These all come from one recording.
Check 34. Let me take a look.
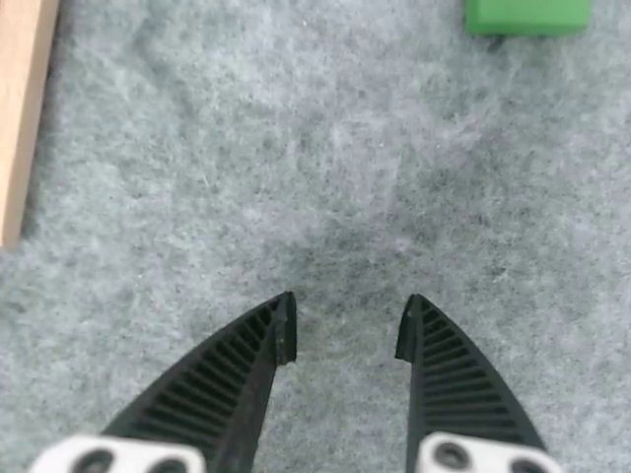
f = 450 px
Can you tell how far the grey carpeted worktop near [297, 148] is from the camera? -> 14.0 cm
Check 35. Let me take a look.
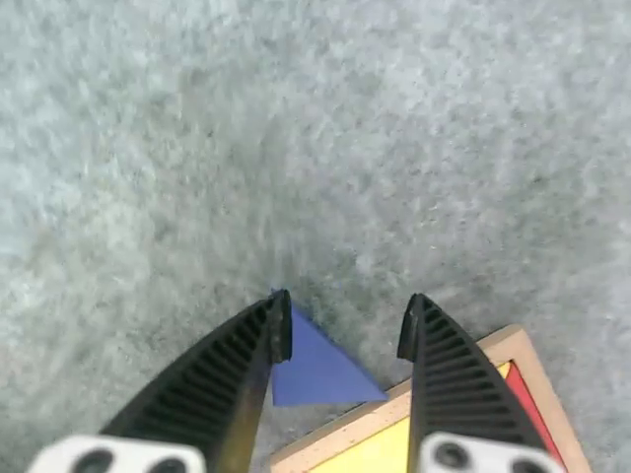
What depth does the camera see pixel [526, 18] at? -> 18.8 cm
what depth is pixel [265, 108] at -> 18.2 cm
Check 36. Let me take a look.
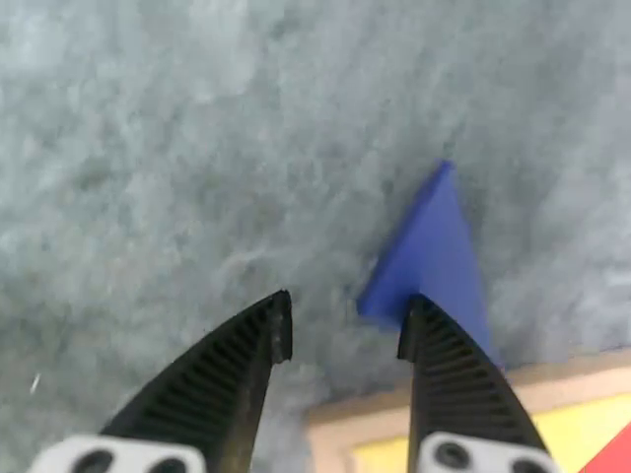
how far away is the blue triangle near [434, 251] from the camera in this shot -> 13.9 cm
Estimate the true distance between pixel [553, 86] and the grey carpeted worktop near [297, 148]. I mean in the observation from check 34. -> 8.6 cm
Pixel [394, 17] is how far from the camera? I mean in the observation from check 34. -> 14.1 cm
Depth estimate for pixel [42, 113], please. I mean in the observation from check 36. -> 12.5 cm
